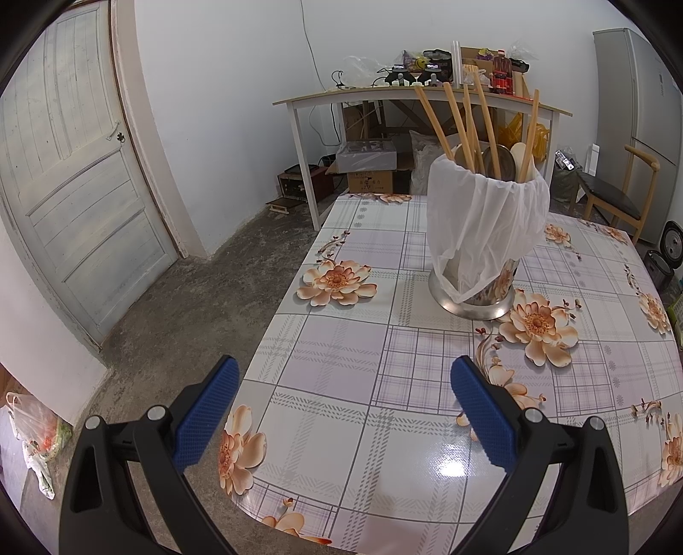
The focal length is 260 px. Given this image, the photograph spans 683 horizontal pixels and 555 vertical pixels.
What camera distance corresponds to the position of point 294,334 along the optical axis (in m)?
0.302

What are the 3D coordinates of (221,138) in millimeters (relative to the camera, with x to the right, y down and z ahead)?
(-699, -870, 1230)

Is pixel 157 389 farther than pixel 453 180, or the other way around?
pixel 157 389

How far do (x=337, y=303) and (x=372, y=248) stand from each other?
122mm

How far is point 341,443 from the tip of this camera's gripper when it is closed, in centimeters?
12.1

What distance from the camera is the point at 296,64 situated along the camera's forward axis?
1559 millimetres

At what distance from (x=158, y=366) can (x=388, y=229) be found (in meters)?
1.013

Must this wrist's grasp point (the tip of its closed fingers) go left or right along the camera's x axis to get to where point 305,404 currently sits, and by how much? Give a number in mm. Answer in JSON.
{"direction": "left", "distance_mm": 34}

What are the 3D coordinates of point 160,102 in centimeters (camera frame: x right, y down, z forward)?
(-88.1, -89.9, 79.5)

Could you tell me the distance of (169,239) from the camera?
1339 mm

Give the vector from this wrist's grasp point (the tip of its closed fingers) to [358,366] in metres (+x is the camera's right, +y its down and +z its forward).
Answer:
(0.017, 0.045, 0.128)

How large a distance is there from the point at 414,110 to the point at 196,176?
153.3 cm

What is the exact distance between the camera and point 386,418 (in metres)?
0.213

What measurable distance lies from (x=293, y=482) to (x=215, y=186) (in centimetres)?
151.3

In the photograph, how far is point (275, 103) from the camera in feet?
3.018

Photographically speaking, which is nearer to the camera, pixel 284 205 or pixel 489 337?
pixel 489 337

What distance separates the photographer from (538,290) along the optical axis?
29.0cm

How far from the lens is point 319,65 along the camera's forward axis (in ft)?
5.687

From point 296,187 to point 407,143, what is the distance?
0.836 meters

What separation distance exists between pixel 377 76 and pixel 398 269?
50.53 inches

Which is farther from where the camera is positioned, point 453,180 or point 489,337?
point 489,337

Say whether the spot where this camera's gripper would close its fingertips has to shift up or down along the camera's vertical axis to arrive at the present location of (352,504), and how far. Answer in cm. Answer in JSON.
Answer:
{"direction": "down", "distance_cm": 13.7}

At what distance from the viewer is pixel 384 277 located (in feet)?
1.157

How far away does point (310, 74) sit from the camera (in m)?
1.748

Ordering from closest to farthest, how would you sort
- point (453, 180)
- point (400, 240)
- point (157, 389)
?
1. point (453, 180)
2. point (400, 240)
3. point (157, 389)

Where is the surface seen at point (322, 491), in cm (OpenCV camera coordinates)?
(-1.6, 16.6, 16.7)

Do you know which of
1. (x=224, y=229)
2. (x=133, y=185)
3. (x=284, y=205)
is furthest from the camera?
(x=284, y=205)
